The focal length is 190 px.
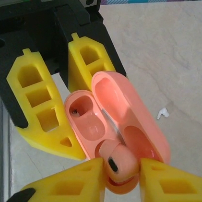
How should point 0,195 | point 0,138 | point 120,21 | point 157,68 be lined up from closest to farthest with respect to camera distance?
point 0,195
point 0,138
point 157,68
point 120,21

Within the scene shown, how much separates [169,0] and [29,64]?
0.837 m

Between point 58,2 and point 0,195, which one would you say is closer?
point 58,2

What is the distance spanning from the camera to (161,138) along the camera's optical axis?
87 mm

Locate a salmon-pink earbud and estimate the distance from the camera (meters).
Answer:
[121,162], 0.082 meters

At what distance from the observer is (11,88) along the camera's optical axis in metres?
0.093

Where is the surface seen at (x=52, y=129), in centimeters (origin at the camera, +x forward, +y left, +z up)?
(10.7, 2.7, -1.6)

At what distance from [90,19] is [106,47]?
0.129 ft

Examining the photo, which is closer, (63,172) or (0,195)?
(63,172)

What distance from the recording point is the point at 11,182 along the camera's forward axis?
1.140 ft

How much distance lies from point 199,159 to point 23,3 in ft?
1.354

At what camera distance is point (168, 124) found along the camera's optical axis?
0.420 m

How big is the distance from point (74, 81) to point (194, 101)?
0.416m

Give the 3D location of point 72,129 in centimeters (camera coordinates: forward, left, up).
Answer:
(10.0, 1.5, -1.5)

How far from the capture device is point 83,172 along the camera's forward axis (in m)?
0.077

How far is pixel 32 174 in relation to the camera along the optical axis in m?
0.355

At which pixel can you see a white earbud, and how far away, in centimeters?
[162,113], 42.6 centimeters

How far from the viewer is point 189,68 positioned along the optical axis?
51.4 cm

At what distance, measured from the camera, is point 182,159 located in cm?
38.0
